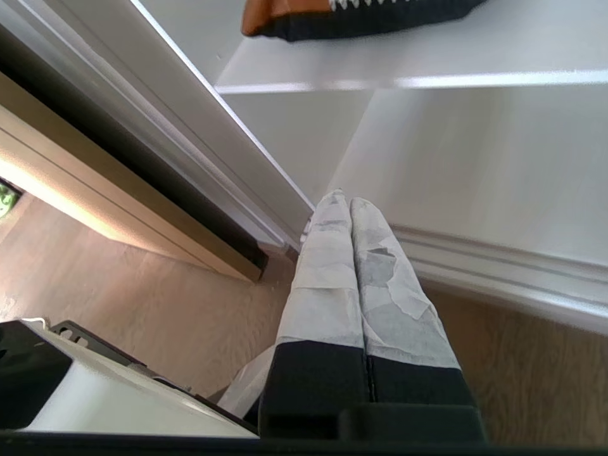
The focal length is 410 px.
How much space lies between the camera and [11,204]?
2145 mm

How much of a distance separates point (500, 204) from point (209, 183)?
25.18 inches

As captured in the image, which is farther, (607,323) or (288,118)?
(288,118)

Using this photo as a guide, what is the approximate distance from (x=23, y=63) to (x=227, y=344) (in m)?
0.79

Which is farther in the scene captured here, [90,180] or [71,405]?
[90,180]

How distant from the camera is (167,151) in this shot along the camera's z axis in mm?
827

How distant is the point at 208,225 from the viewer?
1.11 metres

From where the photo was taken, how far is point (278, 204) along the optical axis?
40.21 inches

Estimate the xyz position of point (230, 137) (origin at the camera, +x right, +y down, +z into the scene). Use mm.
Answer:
(-156, -191, 860)

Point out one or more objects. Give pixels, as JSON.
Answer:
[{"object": "cushion", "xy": [344, 16]}]

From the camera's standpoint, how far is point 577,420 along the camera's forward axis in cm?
71.0

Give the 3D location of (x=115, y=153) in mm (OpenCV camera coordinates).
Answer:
(-400, -158, 866)

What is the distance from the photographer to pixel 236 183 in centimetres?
89.7

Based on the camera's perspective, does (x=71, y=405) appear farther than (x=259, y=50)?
No

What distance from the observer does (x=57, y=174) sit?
0.93 metres

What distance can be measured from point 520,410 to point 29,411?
2.615 ft

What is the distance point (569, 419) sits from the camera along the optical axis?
71.5 centimetres

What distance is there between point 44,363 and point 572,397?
834 mm
